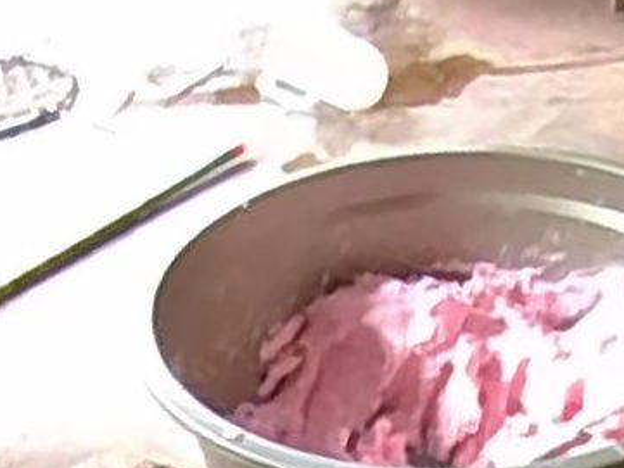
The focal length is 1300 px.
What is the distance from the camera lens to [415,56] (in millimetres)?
2055

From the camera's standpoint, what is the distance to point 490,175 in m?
1.015

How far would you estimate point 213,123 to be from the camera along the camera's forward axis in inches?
81.20

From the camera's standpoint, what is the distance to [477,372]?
96.2 cm

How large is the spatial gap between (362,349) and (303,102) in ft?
3.410

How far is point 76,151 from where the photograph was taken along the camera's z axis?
6.853 feet

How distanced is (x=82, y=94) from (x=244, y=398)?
1.232 m

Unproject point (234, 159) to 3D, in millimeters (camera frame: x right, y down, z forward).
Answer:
(-106, -101, 1800)

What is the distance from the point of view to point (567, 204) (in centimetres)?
99.7

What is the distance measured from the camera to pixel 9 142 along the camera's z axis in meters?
2.061

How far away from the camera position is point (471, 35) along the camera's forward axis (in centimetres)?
212.7

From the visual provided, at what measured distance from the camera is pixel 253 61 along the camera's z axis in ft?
6.904

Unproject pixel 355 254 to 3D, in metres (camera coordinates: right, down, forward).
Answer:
(0.035, 0.017, 1.035)

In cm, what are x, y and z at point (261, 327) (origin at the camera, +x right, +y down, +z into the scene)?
(-3.8, 7.2, 99.0)

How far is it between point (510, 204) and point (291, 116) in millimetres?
1004

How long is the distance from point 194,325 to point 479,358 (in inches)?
8.38

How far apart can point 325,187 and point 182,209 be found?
0.729m

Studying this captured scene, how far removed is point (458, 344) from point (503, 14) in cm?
130.5
